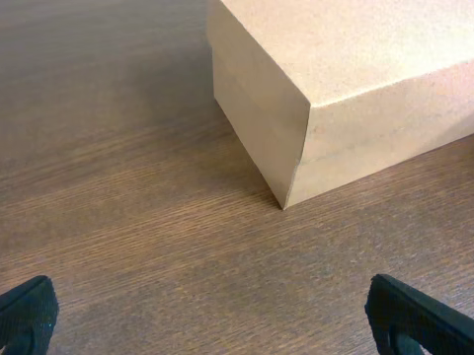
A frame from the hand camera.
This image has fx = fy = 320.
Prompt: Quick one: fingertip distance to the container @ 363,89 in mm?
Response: Approximately 119 millimetres.

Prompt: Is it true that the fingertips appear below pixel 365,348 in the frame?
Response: No.

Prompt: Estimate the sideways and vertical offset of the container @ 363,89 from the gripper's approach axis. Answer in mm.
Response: 71 millimetres right, then 43 millimetres up.

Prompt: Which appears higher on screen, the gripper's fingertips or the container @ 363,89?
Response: The container @ 363,89.

